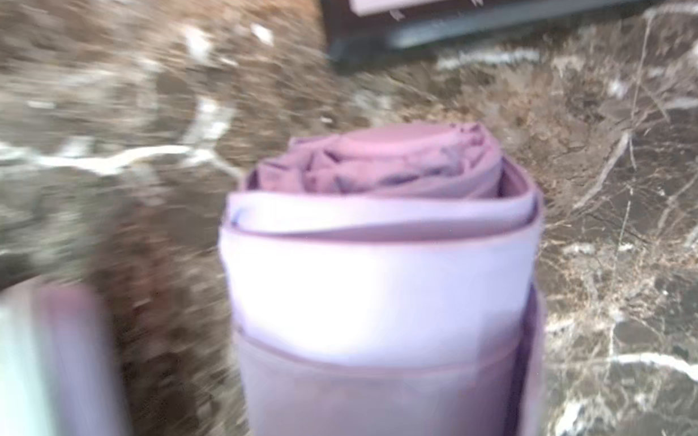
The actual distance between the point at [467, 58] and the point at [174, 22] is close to 5.6 inches.
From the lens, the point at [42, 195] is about 7.8 inches away.
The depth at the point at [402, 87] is 7.1 inches.
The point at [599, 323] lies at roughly 7.0 inches from the camera.
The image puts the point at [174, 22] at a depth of 7.4 inches.
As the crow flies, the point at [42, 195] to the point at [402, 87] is 7.1 inches.
